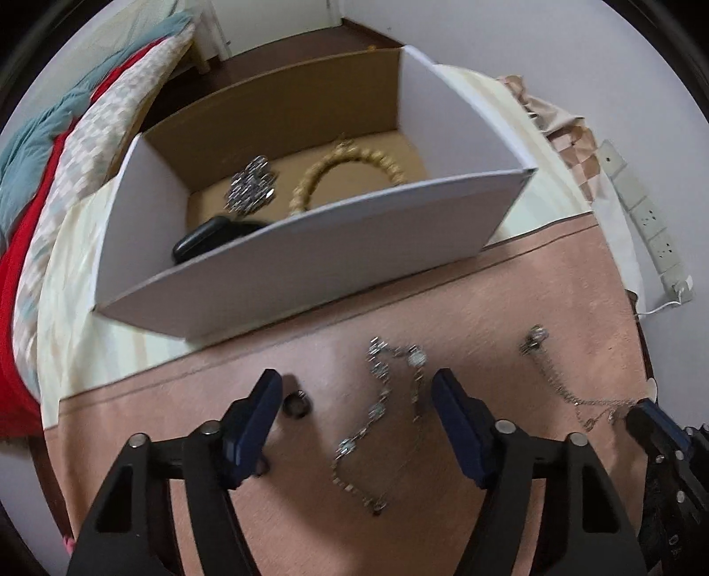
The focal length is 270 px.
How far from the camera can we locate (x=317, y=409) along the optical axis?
123 mm

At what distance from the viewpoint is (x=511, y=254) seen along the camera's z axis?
139mm

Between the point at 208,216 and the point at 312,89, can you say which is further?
the point at 208,216

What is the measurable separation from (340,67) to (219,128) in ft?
0.275

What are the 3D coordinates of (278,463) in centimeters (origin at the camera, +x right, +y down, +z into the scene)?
(-3.9, 8.1, 11.5)

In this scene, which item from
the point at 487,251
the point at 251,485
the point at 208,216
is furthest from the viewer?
the point at 208,216

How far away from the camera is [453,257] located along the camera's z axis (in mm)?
133

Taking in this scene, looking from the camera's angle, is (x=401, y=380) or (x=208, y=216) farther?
(x=208, y=216)

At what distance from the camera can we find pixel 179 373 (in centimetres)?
13.1

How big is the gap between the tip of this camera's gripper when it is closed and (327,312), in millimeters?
33

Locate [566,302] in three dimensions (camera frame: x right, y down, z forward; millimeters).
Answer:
(126, 1, 128)

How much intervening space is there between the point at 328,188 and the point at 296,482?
0.167 m

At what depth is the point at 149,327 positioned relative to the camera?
0.323 ft

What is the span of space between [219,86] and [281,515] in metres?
0.730

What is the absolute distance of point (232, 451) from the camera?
6.5cm

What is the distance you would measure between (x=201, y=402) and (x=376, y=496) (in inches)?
4.15

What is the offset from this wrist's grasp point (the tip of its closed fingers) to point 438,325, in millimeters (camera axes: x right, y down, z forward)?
(41, -23, 0)

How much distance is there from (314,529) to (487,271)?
0.548ft

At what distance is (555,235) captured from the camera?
14.1cm

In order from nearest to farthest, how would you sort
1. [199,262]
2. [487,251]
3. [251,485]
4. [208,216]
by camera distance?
1. [199,262]
2. [251,485]
3. [487,251]
4. [208,216]

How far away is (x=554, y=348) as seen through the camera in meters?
0.121

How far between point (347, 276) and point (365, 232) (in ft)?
0.103

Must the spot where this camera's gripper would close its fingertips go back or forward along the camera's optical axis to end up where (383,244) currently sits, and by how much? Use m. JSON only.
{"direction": "back", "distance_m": 0.031}

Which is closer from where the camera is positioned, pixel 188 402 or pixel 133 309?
pixel 133 309

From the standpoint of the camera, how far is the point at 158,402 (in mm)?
126

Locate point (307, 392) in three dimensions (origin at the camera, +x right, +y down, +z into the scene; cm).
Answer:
(-2.4, 4.4, 12.5)

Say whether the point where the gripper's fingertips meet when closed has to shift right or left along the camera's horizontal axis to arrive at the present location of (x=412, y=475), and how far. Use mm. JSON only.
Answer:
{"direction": "right", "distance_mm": 27}
